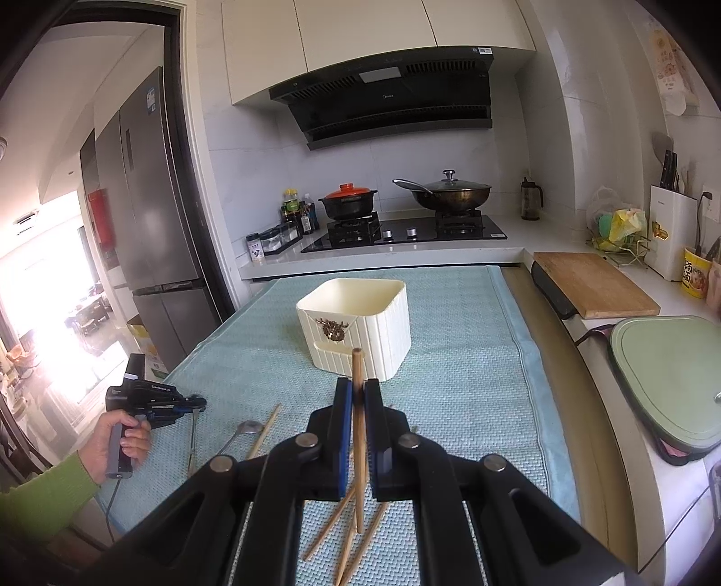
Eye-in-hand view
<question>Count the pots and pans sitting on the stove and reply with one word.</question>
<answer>Two</answer>
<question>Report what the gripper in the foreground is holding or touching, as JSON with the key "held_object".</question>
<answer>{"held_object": "wooden stick"}</answer>
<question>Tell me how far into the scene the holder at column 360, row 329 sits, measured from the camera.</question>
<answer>That's 40.0 centimeters.</answer>
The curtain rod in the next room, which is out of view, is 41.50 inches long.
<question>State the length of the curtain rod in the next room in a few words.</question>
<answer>41.50 inches</answer>
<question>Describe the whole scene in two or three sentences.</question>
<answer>This is a kitchen with a blue-green cloth spread over a surface in front of a black stove and range hood. A cream container stands on the cloth, with wooden sticks and a spoon nearby. A hand in a green sleeve grips a black device on the left, and a tall grey refrigerator stands beyond the doorway.</answer>
